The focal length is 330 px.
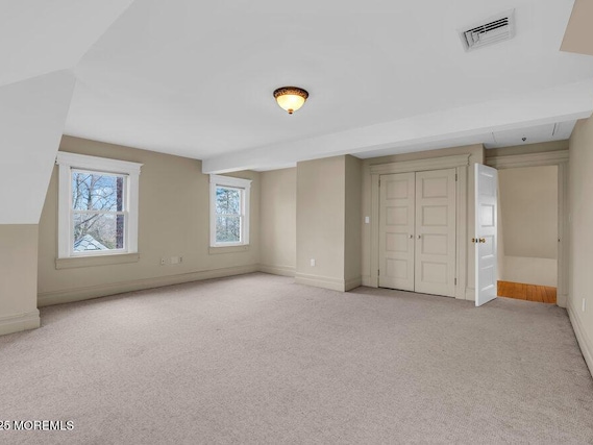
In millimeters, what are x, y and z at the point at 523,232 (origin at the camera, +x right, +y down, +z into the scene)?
(4780, 220, 6746)

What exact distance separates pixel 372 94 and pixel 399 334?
2407 mm

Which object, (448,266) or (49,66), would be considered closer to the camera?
(49,66)

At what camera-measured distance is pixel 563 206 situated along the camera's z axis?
4.39 m

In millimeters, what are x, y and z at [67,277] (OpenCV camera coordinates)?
(-3204, 774, 4656)

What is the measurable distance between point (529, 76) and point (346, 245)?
333 cm

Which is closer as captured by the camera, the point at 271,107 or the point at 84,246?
the point at 271,107

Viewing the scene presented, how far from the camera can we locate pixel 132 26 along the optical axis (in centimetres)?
202

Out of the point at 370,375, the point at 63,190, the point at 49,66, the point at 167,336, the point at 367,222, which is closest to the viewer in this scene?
the point at 49,66

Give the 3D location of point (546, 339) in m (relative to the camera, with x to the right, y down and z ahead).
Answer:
(2.47, 1.15, 3.16)

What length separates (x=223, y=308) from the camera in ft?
14.1

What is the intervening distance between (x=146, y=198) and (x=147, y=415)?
418cm

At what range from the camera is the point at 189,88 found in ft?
9.75

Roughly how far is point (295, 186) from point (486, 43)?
495 centimetres

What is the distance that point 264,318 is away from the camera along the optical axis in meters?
3.90

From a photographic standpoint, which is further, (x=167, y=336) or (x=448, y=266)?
(x=448, y=266)

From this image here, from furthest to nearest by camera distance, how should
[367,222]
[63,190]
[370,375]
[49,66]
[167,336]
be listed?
1. [367,222]
2. [63,190]
3. [167,336]
4. [370,375]
5. [49,66]

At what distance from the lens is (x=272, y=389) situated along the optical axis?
2262 mm

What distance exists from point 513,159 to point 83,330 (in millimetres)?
5930

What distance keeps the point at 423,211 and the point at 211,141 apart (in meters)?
3.48

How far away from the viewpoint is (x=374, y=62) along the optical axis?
8.14 ft

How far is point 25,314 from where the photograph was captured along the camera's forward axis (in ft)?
11.5

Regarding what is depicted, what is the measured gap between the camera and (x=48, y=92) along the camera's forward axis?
269 centimetres
